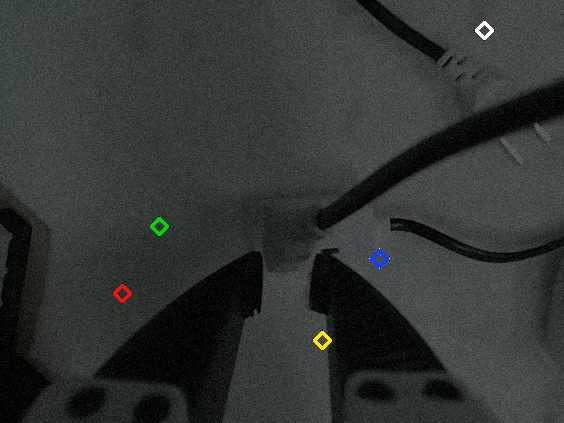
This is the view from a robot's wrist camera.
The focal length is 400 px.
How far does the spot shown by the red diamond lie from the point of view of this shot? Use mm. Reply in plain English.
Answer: Somewhere near 174 millimetres.
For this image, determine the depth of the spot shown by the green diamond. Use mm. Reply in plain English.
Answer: The depth is 170 millimetres.
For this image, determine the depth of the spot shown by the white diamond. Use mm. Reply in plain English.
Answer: It's 155 millimetres away.
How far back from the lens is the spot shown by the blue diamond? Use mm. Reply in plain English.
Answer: The depth is 170 millimetres.
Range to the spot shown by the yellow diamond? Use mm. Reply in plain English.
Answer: Approximately 176 millimetres.
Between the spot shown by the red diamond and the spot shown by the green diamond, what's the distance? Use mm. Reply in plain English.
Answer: 34 millimetres
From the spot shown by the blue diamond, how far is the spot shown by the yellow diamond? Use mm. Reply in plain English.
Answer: About 44 millimetres, straight-line.
